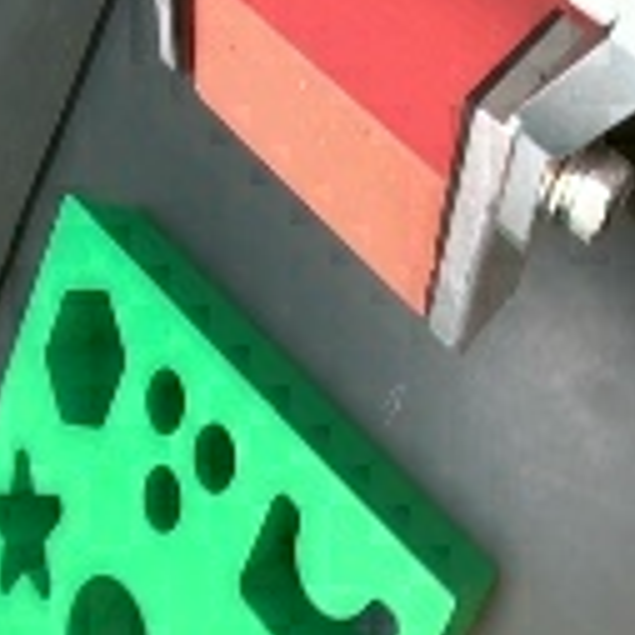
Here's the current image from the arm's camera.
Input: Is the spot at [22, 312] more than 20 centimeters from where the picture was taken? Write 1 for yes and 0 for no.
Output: 1
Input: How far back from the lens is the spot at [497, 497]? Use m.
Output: Approximately 0.316 meters
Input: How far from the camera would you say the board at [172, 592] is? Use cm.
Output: Approximately 33.2 centimeters
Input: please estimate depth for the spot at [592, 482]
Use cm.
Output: Approximately 29.8 centimeters
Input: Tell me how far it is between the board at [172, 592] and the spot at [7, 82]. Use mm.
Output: Approximately 234 millimeters
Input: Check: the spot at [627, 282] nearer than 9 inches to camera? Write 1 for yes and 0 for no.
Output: 0
